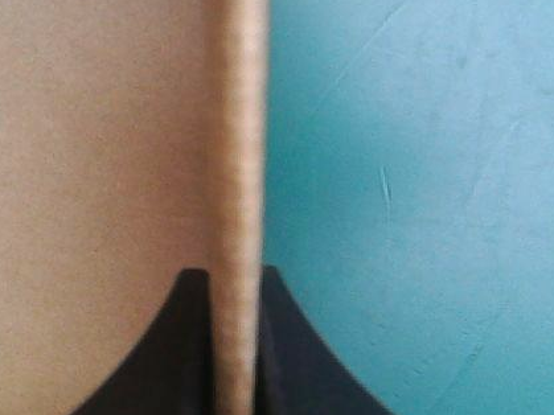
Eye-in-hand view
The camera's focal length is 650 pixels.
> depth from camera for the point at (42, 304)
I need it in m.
The depth is 0.179 meters.
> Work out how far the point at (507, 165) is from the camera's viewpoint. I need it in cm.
Estimated at 17.1 centimeters.
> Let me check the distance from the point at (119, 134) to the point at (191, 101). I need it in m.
I'd say 0.021 meters.
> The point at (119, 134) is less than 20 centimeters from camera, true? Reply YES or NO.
YES.
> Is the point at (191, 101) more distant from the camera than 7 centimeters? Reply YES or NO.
YES.
